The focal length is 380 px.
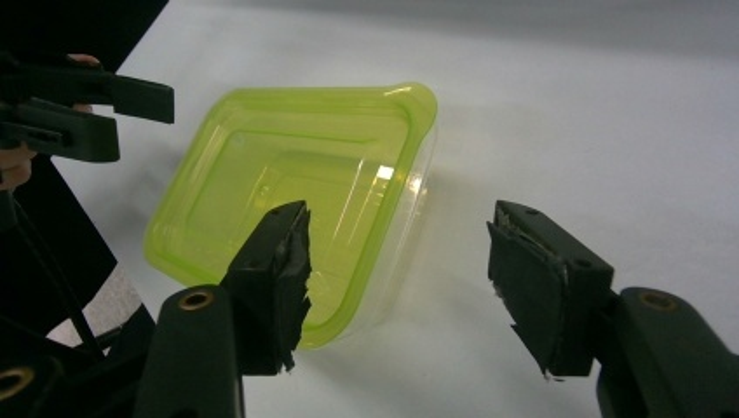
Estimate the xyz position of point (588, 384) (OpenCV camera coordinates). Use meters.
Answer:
(0.076, 0.060, 0.129)

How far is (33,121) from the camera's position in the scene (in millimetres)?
177

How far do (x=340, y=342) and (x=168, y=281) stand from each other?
15.6cm

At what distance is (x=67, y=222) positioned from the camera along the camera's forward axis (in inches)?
42.74

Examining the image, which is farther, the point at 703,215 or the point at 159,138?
the point at 159,138

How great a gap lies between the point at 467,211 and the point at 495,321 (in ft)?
0.166

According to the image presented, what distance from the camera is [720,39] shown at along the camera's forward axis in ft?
0.494

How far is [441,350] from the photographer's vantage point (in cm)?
15.8

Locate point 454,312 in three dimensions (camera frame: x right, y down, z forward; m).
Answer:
(0.037, 0.044, 0.161)

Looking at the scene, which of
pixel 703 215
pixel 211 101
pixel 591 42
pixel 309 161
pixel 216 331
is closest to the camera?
pixel 216 331

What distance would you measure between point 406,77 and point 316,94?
62mm

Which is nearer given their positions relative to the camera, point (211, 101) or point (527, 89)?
point (527, 89)

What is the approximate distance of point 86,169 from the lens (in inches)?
16.13

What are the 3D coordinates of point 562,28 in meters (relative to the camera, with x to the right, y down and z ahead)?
(0.097, -0.091, 0.188)

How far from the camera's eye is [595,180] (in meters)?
0.154

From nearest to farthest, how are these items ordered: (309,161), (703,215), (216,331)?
(216,331) < (703,215) < (309,161)

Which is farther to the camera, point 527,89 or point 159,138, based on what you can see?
point 159,138

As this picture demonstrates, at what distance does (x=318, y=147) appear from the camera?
228 mm

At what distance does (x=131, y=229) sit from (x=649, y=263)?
0.353 metres

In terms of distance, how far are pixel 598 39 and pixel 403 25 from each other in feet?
0.390

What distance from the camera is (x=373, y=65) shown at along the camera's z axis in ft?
0.813

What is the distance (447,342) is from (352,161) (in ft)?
0.357

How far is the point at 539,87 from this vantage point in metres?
0.182
